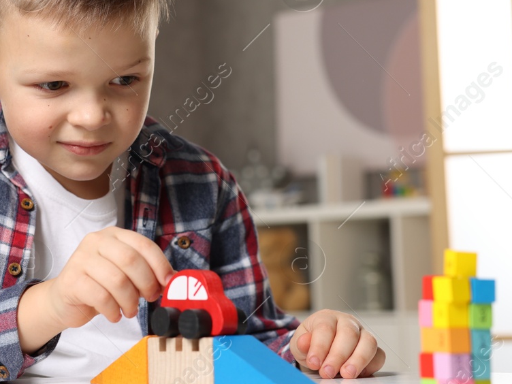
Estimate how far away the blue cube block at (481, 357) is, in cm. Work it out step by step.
Opposite edges: (480, 329), (482, 379)
True size ≈ 3.3 cm
Size in the image = √((482 − 480)² + (379 − 329)²) = 50 px
Focal length ≈ 980 px
Depth = focal length × true size ÷ size in the image = 980 × 3.3 ÷ 50 = 64.7 cm
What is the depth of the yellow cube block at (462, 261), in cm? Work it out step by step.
Opposite edges: (443, 263), (476, 263)
True size ≈ 2.2 cm
Size in the image = 476 − 443 = 33 px
Depth = focal length × true size ÷ size in the image = 980 × 2.2 ÷ 33 = 65.3 cm
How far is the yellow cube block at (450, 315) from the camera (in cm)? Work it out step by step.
Opposite edges: (432, 315), (468, 315)
True size ≈ 2.4 cm
Size in the image = 468 − 432 = 36 px
Depth = focal length × true size ÷ size in the image = 980 × 2.4 ÷ 36 = 65.3 cm
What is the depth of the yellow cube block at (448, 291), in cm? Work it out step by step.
Opposite edges: (432, 289), (469, 289)
True size ≈ 2.5 cm
Size in the image = 469 − 432 = 37 px
Depth = focal length × true size ÷ size in the image = 980 × 2.5 ÷ 37 = 66.2 cm
